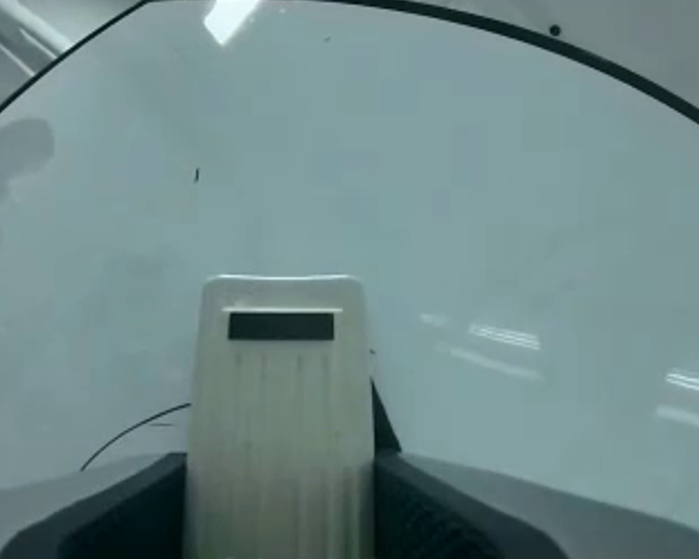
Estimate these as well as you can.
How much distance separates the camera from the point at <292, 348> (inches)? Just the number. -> 3.8
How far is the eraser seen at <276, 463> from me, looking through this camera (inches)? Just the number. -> 3.3
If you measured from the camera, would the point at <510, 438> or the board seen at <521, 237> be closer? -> point at <510, 438>
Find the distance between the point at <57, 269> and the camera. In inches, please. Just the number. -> 6.1
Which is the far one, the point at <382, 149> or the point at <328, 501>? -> point at <382, 149>
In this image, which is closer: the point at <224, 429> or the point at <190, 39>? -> point at <224, 429>
